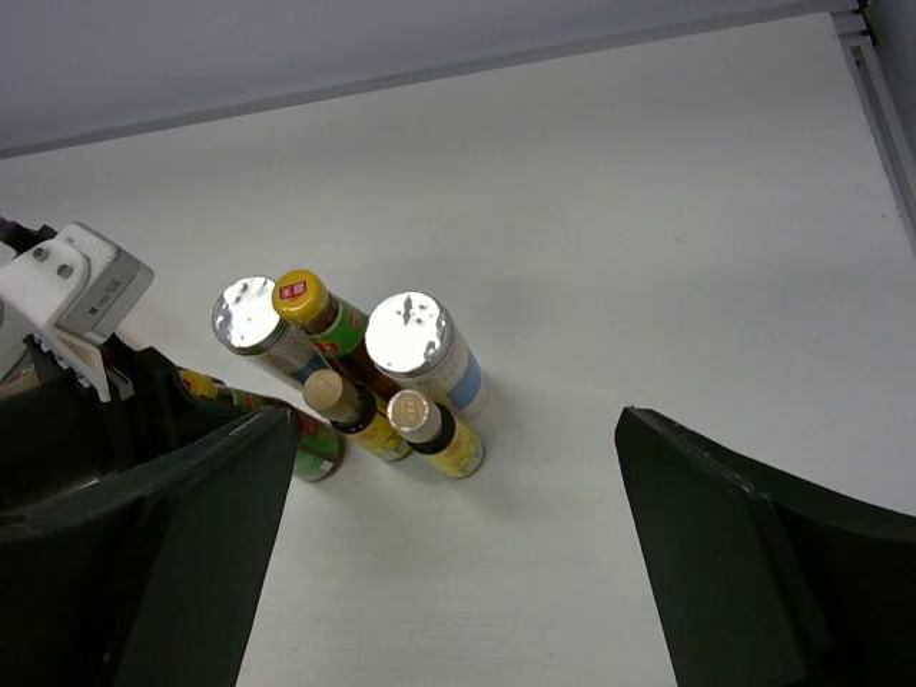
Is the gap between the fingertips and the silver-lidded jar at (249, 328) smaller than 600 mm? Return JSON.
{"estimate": true}
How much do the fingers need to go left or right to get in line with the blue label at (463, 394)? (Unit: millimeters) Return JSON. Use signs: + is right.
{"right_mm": 6}
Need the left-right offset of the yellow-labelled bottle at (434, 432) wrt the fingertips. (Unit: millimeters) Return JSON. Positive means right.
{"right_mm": -12}
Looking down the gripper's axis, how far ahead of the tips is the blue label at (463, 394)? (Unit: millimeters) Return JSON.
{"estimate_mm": 162}
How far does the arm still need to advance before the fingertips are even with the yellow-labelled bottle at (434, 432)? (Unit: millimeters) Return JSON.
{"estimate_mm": 104}
